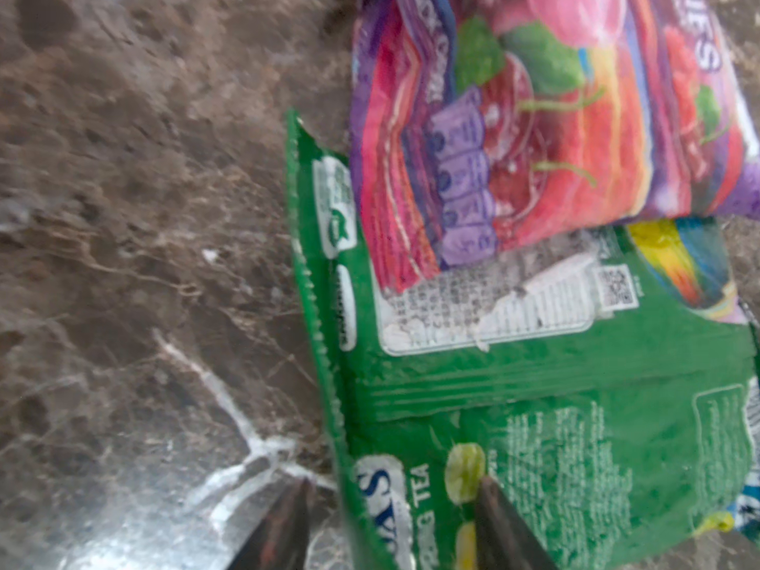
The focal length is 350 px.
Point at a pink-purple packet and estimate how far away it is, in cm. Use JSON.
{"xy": [541, 113], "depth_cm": 7.4}
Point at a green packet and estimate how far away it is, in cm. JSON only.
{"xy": [568, 403], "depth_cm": 9.1}
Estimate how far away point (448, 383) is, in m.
0.089
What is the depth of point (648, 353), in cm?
9.6
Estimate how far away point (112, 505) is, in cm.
10.0
